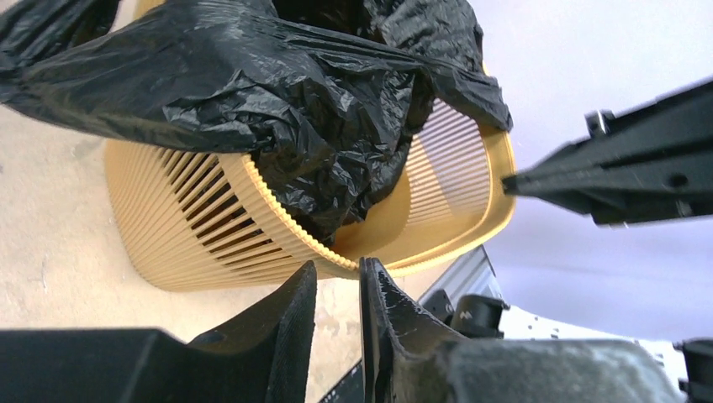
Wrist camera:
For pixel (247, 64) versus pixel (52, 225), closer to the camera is pixel (247, 64).
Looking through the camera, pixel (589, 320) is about 71.8 cm away.
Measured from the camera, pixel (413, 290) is 62.4 cm away.
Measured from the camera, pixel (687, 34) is 49.5 cm away.
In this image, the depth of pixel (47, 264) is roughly 31.1 cm.
